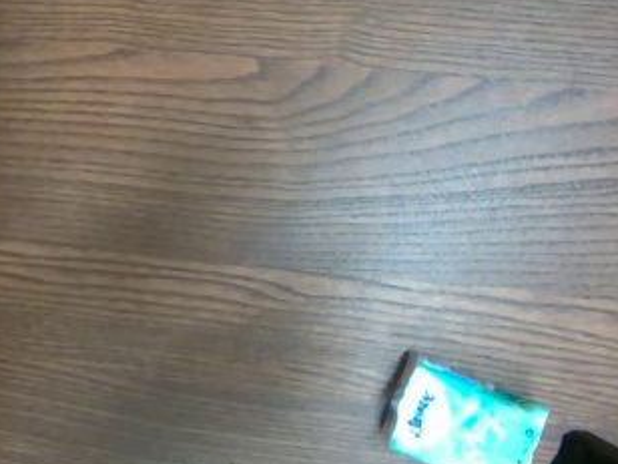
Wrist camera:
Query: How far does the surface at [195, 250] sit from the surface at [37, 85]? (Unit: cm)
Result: 14.0 cm
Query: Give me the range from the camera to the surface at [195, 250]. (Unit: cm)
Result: 38.0 cm
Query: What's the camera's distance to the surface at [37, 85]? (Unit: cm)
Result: 38.0 cm
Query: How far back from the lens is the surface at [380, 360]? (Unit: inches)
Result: 15.0 in
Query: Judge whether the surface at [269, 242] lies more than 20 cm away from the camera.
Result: Yes
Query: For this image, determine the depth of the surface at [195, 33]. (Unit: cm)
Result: 38.4 cm
